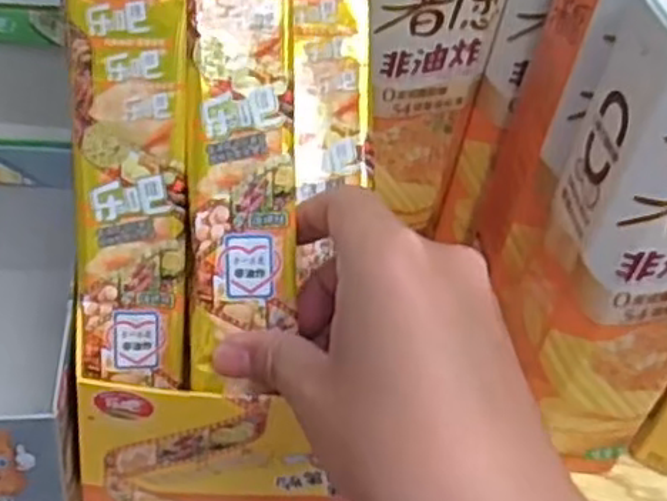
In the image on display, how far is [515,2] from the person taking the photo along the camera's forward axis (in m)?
0.394

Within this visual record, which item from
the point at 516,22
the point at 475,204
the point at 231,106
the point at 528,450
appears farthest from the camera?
the point at 475,204

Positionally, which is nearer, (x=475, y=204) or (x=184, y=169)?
(x=184, y=169)

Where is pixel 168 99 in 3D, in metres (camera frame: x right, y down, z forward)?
(-0.060, -0.055, 0.304)

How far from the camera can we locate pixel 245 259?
319 millimetres

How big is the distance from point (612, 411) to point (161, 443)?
187 mm

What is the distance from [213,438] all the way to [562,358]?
5.61 inches

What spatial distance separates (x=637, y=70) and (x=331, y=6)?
13.6 centimetres

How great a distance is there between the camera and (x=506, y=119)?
423 millimetres

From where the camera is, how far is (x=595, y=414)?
0.377 metres

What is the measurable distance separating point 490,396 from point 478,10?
0.649ft

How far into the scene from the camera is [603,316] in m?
0.336

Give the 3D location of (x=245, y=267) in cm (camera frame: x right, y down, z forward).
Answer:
(-3.3, 0.6, 31.9)

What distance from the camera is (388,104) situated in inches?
16.42

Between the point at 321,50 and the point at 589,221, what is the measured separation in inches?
5.23

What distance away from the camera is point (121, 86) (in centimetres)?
29.7

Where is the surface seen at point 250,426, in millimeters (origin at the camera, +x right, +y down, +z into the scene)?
(-32, 65, 319)

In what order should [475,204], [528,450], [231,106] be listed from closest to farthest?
[528,450] < [231,106] < [475,204]

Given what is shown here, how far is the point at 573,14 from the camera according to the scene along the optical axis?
0.347m

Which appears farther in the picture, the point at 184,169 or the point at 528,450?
the point at 184,169

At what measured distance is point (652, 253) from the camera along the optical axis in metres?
0.315

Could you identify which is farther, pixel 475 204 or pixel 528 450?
pixel 475 204
